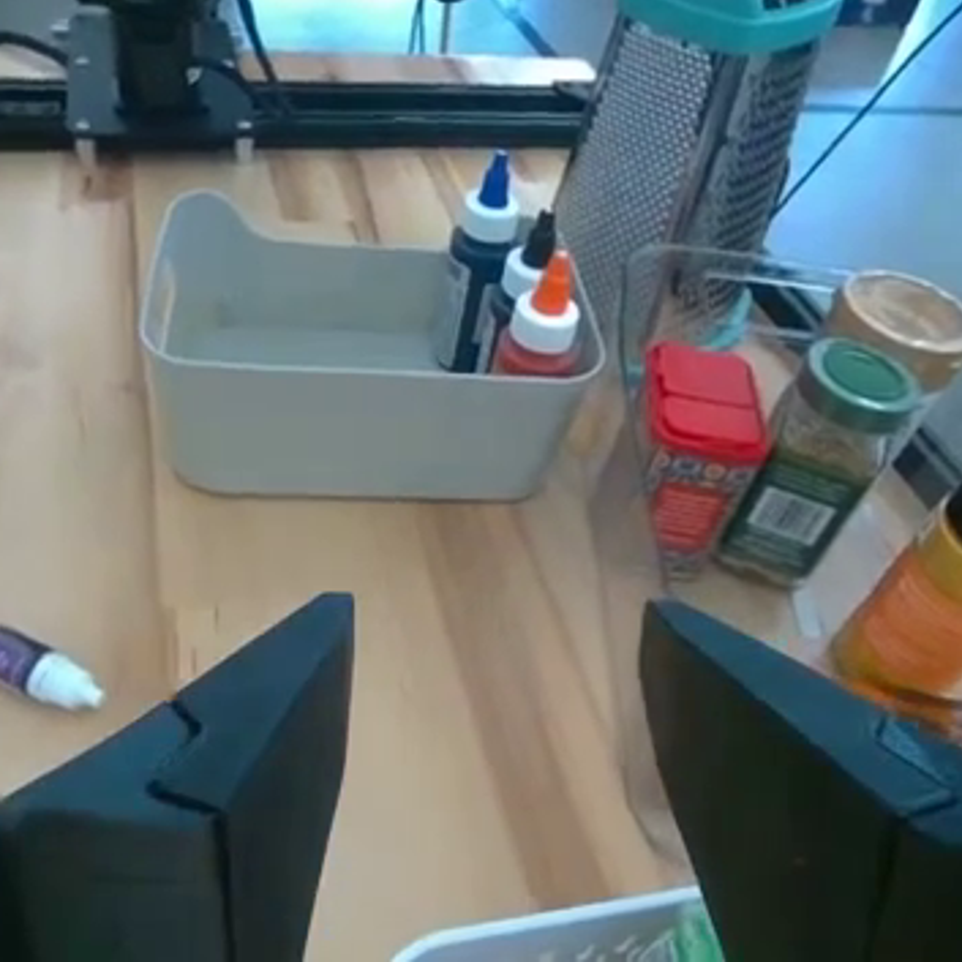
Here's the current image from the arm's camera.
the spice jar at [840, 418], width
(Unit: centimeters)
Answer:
4.2 cm
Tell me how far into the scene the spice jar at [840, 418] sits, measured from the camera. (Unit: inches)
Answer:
13.4 in
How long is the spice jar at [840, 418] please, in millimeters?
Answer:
112 mm
